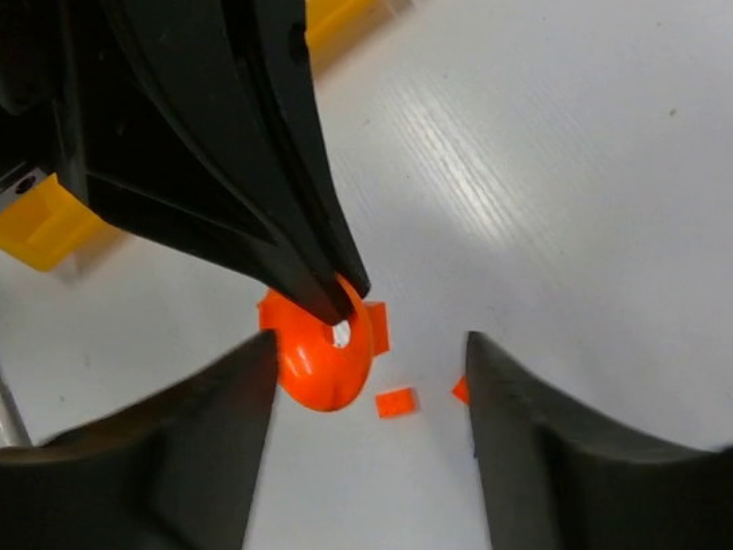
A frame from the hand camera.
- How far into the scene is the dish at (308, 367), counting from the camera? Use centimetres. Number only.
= 16.3
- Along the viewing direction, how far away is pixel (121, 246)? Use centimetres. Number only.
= 44.6
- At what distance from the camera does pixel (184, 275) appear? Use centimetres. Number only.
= 42.4
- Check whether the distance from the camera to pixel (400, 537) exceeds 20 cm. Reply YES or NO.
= YES
